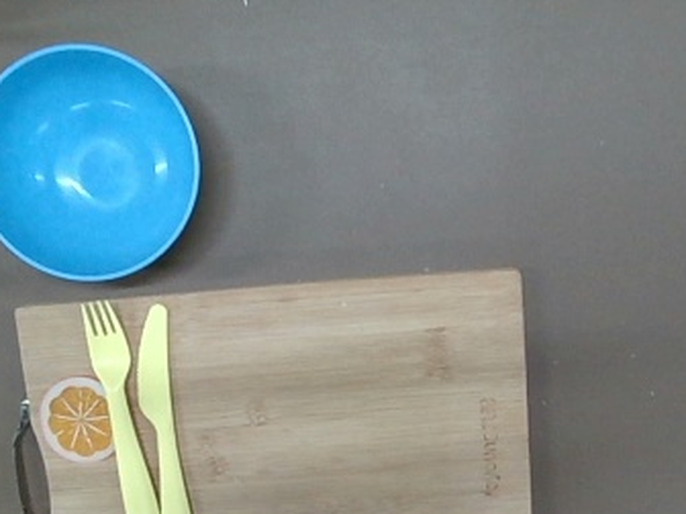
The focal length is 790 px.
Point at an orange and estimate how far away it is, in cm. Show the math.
Pixel: (74, 410)
Edge pixels: (69, 378), (79, 461)
Size in the image = sqrt((79 - 69)^2 + (461 - 378)^2) = 84 px
Physical size: about 5.6 cm
Depth = focal length * physical size / size in the image = 790 * 5.6 / 84 = 52.7 cm
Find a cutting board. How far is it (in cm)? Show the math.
Pixel: (352, 410)
Edge pixels: (48, 473), (527, 439)
Size in the image = sqrt((527 - 48)^2 + (473 - 439)^2) = 480 px
Physical size: about 32.2 cm
Depth = focal length * physical size / size in the image = 790 * 32.2 / 480 = 53.0 cm
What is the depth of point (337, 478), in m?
0.533
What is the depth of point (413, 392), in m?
0.523
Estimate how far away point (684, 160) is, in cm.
51.4
